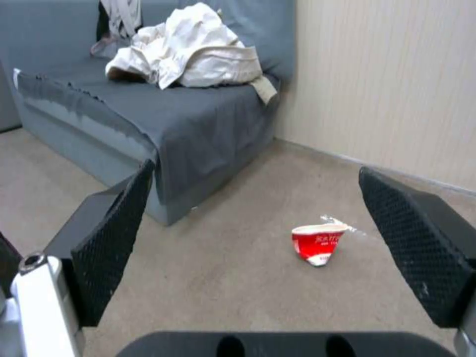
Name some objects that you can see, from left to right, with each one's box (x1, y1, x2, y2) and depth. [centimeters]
1. gray sofa: [0, 0, 295, 225], 75.1 cm
2. gray cloth: [18, 58, 277, 203], 74.5 cm
3. white jacket: [106, 2, 277, 104], 89.6 cm
4. crumpled red paper cup: [292, 223, 349, 266], 68.1 cm

